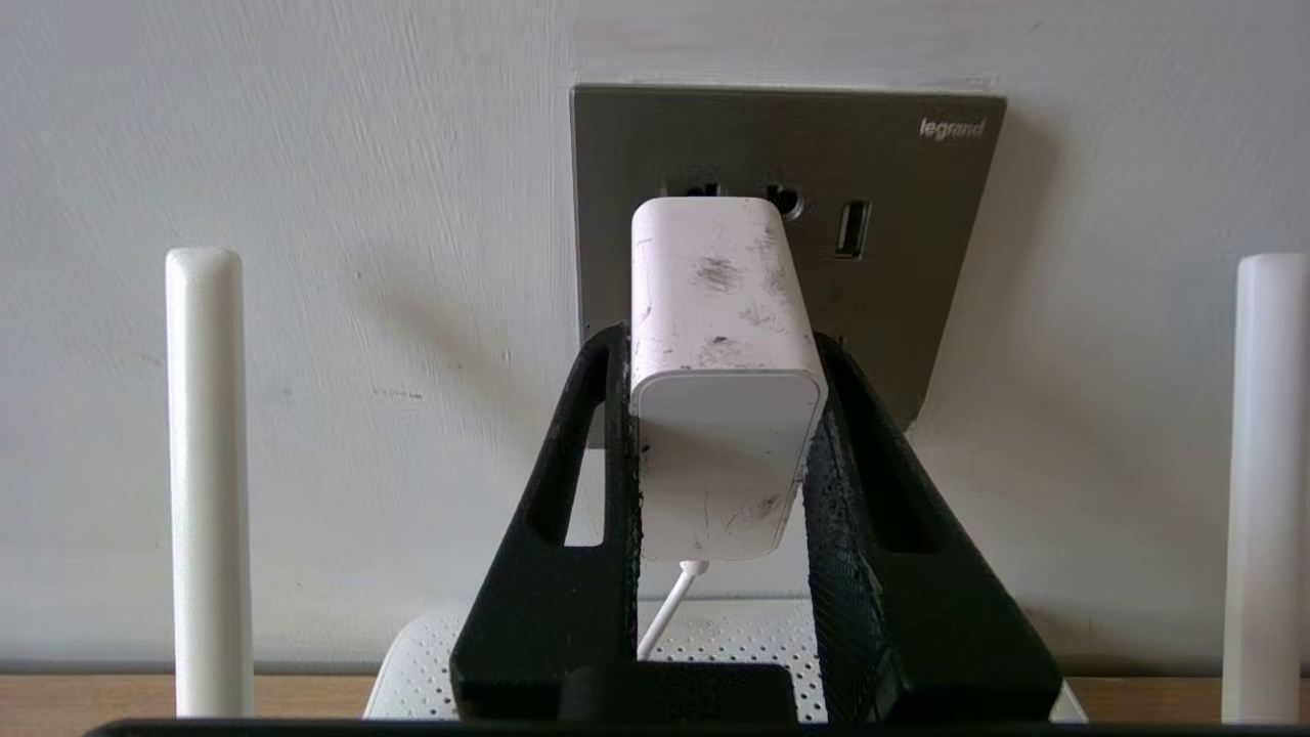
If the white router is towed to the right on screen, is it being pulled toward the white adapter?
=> Yes
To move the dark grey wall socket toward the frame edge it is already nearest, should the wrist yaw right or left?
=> Left
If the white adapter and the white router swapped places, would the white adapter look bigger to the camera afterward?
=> No
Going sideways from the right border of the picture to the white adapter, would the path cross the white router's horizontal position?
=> No
